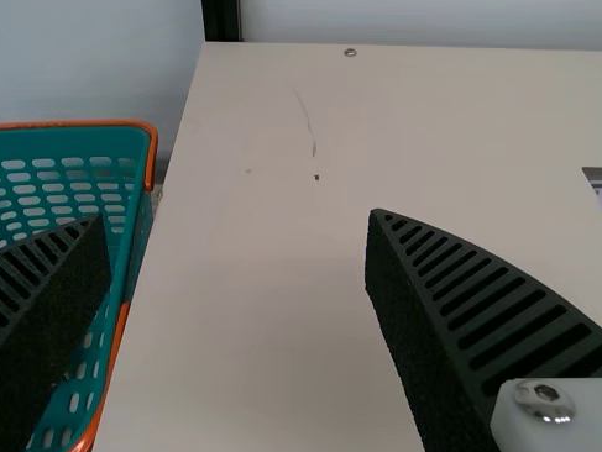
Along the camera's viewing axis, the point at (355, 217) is 38.4 cm out.
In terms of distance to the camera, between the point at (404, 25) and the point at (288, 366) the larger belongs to the point at (404, 25).
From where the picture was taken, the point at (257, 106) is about 47.2 cm away.
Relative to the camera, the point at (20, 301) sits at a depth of 9.2 cm.
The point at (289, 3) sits 56.9 cm from the camera.
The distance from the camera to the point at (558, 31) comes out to 59.8 cm.
